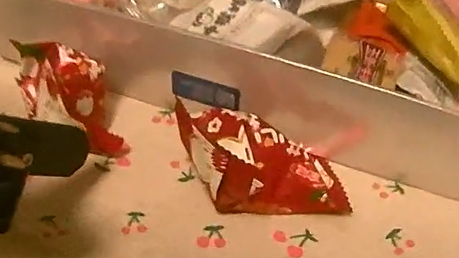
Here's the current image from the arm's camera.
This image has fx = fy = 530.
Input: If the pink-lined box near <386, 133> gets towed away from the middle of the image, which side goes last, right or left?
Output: left
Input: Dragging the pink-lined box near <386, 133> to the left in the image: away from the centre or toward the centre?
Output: toward the centre
